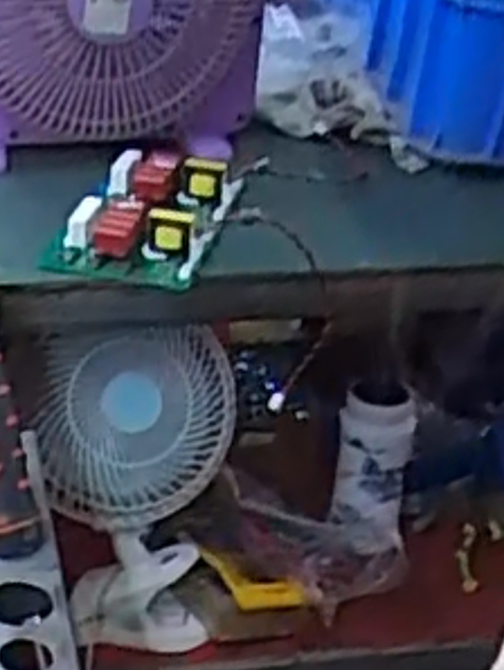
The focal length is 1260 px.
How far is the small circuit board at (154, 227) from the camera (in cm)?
101.9
